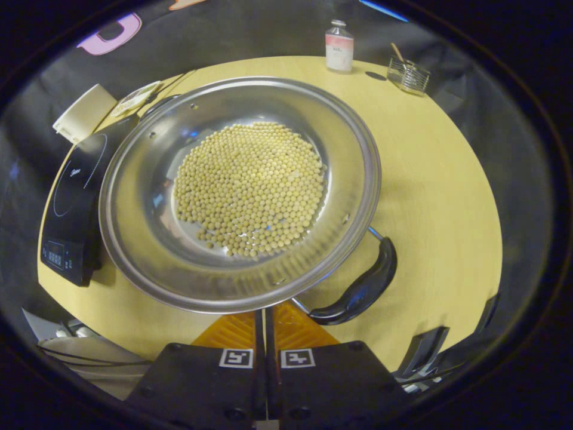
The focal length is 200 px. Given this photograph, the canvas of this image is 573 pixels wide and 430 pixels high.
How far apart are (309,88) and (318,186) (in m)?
0.134

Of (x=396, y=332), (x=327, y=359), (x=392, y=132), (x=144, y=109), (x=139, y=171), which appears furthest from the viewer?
(x=144, y=109)

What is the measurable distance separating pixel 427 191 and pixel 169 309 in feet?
1.200

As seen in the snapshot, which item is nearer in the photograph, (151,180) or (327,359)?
(327,359)

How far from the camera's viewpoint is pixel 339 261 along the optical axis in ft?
0.386

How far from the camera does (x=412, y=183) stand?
0.692 feet

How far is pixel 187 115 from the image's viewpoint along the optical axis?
0.199 meters

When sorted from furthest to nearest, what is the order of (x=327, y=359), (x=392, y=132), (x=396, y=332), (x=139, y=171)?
(x=392, y=132), (x=139, y=171), (x=396, y=332), (x=327, y=359)

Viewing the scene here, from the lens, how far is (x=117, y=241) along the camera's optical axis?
0.130m

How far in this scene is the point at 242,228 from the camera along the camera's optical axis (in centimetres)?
19.0

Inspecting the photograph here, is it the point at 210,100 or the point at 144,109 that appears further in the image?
the point at 144,109

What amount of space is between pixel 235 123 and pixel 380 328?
1.116ft

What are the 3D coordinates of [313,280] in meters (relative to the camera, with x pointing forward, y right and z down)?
(0.115, 0.018, 0.047)

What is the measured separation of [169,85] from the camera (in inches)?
12.63

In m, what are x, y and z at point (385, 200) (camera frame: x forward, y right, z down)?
(0.204, 0.117, -0.019)

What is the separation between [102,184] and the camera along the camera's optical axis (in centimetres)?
13.8

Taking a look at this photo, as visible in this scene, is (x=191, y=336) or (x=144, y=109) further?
(x=144, y=109)

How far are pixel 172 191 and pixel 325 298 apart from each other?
226mm

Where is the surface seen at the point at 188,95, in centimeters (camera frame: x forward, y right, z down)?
(17.9, -12.1, -18.1)

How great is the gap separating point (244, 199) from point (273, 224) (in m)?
0.045

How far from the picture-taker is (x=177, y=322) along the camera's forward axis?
160 mm

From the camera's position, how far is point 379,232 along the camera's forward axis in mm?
191

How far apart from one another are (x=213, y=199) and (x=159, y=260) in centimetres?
9.6
